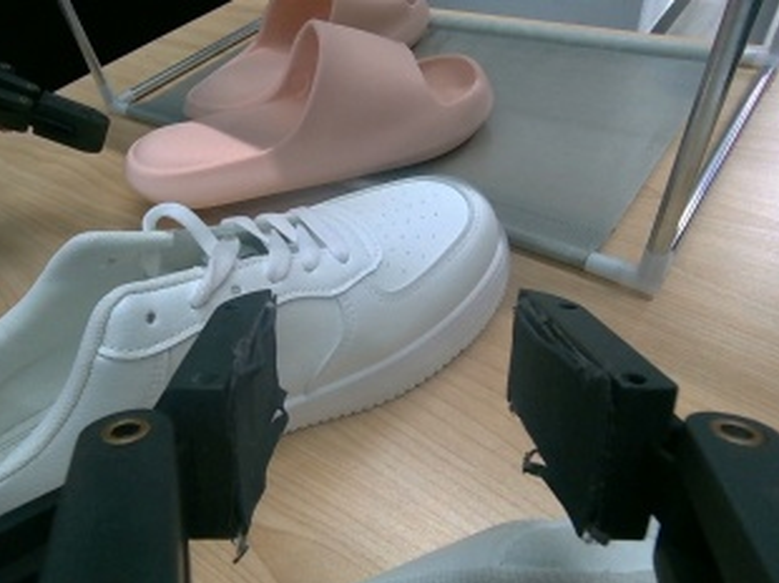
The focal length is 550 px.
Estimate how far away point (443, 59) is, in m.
0.386
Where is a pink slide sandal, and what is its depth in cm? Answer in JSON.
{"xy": [365, 111], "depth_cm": 33.5}
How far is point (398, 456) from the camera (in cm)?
23.3
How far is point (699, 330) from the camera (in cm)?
25.3
